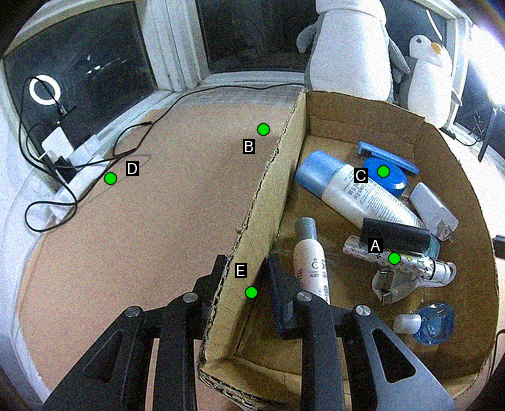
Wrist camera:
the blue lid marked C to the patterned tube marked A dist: 97 millimetres.
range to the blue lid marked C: 152 millimetres.
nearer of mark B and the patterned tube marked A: The patterned tube marked A.
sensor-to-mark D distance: 231 millimetres.
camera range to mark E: 102 millimetres.
